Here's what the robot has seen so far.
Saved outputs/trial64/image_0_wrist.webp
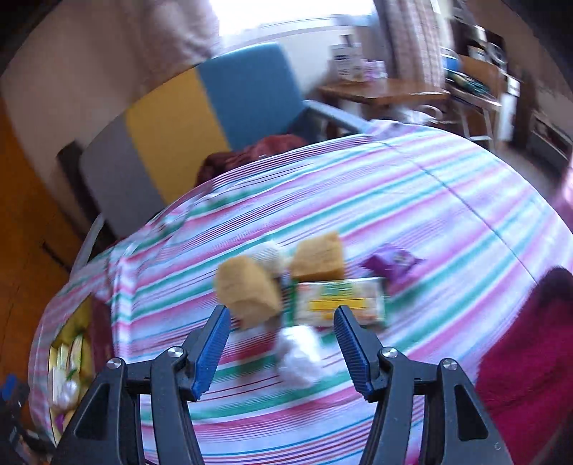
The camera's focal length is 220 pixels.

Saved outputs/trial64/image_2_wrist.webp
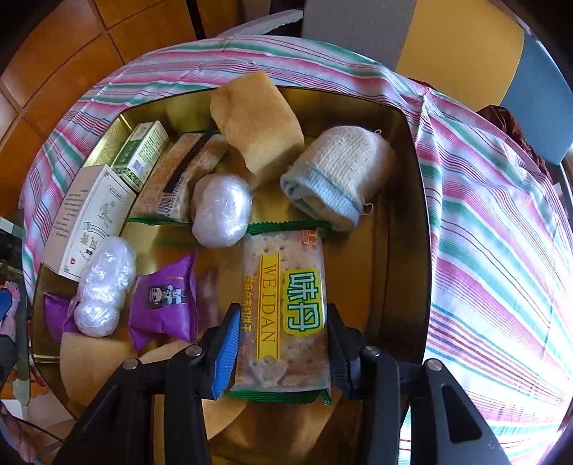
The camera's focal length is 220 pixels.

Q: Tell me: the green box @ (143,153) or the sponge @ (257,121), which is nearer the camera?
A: the sponge
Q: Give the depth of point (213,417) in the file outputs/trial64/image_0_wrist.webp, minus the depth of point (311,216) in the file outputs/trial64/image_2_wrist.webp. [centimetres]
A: 3.8cm
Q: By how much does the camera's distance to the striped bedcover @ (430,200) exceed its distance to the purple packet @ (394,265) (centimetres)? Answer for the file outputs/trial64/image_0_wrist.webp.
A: about 8.0cm
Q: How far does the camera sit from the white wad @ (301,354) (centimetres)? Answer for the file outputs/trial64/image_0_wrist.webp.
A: about 18.0cm
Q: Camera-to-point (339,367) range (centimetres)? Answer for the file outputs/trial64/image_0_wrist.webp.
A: about 19.3cm
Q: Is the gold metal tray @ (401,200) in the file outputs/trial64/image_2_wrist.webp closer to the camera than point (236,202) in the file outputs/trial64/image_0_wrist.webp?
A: yes
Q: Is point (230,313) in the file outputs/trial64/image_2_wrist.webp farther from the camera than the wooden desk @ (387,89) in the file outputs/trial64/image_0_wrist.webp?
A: no
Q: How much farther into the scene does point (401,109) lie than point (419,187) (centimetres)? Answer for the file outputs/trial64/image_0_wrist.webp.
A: about 40.9cm
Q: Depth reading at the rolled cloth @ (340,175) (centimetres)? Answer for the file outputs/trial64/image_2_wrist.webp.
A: about 11.8cm
